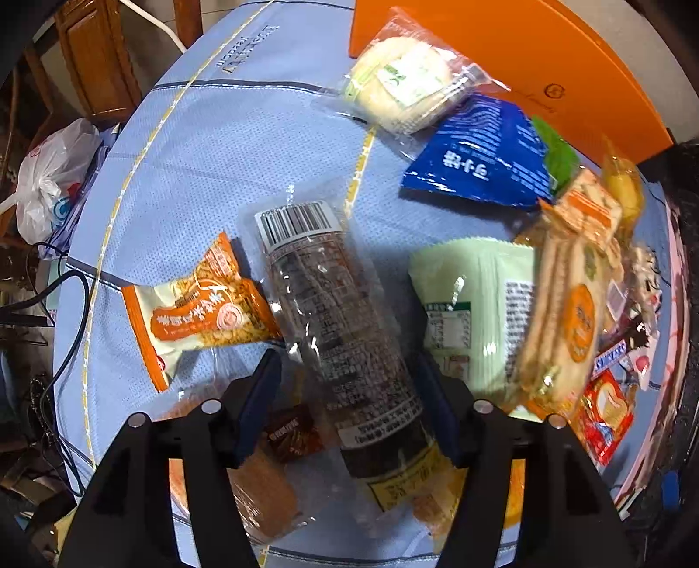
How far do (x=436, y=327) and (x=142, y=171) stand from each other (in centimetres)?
21.2

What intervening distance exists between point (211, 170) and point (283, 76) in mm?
94

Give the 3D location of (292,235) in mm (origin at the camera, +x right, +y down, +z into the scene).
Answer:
(-22, -22, 109)

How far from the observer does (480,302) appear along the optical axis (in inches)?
4.30

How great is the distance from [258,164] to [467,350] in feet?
0.50

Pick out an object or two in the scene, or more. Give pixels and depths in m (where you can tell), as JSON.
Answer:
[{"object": "small brown sweet", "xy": [291, 433], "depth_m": 0.119}, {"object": "long clear-wrapped packet", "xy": [337, 323]}, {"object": "orange-brown packet", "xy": [262, 485]}]

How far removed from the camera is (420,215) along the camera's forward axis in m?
0.15

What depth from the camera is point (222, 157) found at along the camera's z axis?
142 millimetres

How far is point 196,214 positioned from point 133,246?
52mm

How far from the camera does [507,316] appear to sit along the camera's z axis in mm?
103

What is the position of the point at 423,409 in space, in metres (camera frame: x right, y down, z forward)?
(0.031, 0.049, 0.099)

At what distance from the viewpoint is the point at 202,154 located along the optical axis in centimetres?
14.0

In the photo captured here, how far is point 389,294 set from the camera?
5.65 inches

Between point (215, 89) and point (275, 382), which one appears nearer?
point (275, 382)

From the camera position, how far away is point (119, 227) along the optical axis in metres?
0.13

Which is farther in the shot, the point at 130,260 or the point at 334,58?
the point at 334,58

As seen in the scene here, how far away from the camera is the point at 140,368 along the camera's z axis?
4.92 inches

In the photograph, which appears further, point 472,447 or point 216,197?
point 216,197
